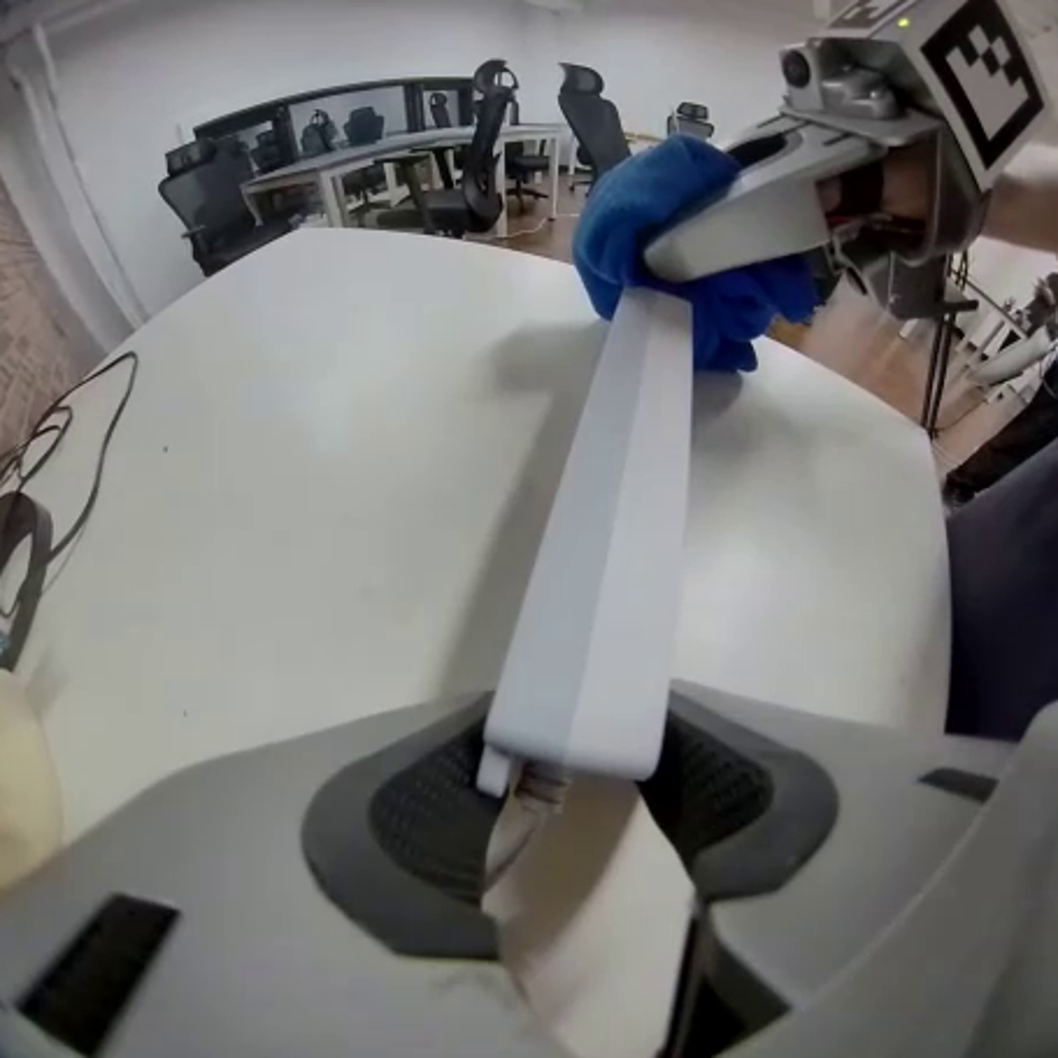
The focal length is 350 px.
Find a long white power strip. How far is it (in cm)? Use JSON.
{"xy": [584, 682], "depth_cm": 8.3}
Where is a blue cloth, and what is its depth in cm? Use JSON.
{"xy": [733, 305], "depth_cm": 14.3}
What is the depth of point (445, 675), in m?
0.108
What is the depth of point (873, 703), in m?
0.107
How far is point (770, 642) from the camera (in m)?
0.120
